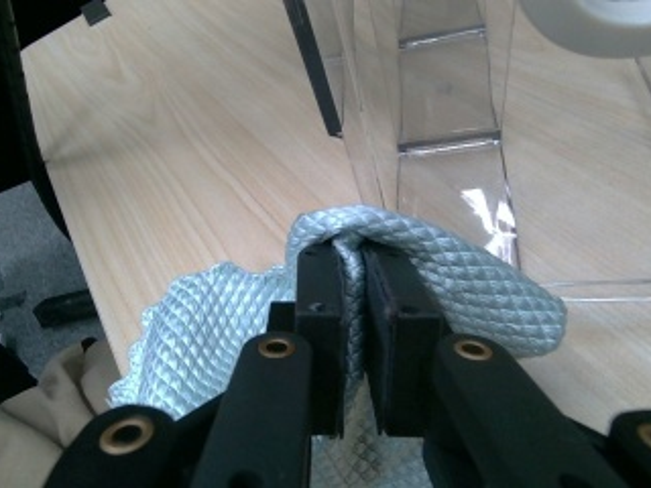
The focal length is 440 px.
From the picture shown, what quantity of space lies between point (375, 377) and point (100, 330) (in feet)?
3.462

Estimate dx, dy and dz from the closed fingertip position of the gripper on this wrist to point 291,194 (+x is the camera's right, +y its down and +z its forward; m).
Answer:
(-0.019, -0.029, 0.086)

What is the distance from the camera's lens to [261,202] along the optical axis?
0.658ft

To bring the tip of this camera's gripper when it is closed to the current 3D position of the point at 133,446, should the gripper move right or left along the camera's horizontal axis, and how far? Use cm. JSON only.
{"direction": "left", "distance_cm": 2.7}

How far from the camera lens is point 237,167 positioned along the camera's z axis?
21.8cm

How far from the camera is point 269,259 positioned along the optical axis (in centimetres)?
18.2

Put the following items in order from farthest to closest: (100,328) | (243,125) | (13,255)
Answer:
(13,255), (100,328), (243,125)

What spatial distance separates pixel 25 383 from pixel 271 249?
0.360 m

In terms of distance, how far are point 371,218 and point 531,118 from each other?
13.0 centimetres

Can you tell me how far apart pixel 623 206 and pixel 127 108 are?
0.269 m

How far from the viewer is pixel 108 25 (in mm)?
357

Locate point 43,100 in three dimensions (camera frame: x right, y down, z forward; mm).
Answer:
(-205, -105, 310)

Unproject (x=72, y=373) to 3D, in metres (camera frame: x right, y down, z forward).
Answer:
(-0.174, 0.089, 0.294)

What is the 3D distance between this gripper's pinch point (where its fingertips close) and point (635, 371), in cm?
9.1

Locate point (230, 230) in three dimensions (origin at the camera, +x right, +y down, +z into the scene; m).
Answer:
(-0.042, -0.006, 0.195)

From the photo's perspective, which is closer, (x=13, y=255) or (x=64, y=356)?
(x=64, y=356)

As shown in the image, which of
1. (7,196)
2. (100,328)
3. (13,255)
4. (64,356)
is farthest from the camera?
(7,196)

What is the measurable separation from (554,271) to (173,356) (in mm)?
123

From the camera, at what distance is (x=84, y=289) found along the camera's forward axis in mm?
1067

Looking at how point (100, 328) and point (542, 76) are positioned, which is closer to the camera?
point (542, 76)

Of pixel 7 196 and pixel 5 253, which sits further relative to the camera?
pixel 7 196

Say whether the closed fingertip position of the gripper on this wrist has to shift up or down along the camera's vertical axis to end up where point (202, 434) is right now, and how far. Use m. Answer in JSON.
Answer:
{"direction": "down", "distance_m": 0.021}

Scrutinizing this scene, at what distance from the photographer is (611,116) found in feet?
0.596

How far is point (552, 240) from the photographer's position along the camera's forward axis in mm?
157

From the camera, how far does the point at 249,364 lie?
0.210 feet

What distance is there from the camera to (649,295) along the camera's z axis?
0.458ft

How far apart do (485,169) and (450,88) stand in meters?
0.055
